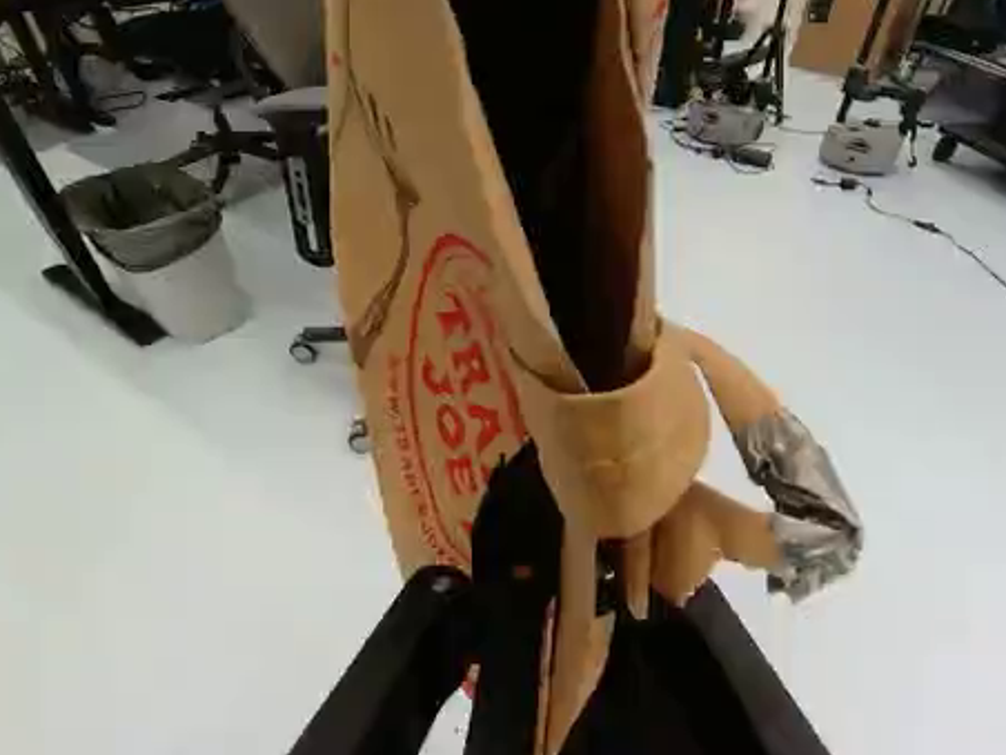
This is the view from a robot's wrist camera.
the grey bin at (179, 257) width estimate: 0.3 meters
